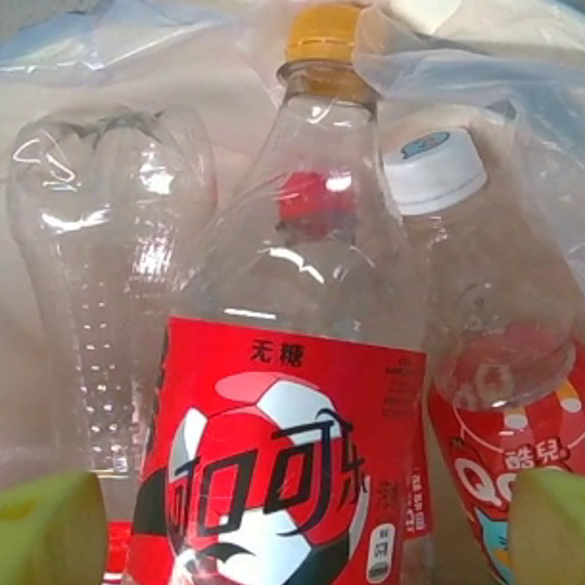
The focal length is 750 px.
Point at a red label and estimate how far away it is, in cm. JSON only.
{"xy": [273, 509], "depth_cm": 16.6}
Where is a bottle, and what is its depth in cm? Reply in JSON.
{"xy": [263, 566], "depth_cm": 16.5}
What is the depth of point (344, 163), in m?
0.202
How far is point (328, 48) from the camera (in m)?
0.201
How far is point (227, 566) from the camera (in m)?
0.165
